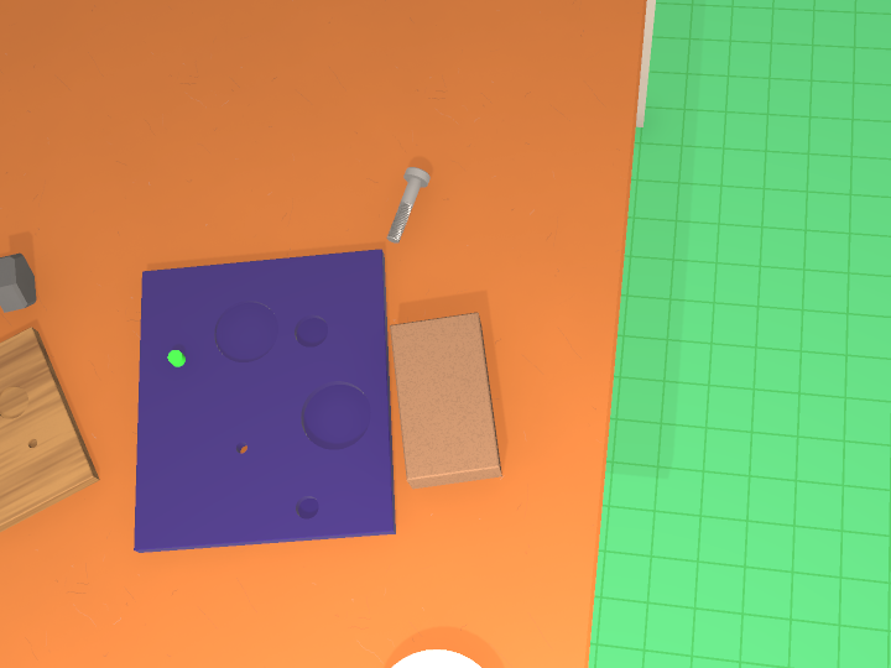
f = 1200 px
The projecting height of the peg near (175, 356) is 0.6 cm.
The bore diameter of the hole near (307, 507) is 1.3 cm.
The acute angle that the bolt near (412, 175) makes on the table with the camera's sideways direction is 71 deg.
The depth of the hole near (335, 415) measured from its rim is 0.7 cm.
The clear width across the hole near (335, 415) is 4.0 cm.
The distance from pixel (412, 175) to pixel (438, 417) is 15.1 cm.
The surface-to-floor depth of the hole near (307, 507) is 0.7 cm.
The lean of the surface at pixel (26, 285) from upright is 0 deg.
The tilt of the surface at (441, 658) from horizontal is 0 deg.
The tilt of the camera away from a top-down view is 20 deg.
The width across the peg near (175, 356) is 0.8 cm.
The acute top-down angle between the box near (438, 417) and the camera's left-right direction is 83 deg.
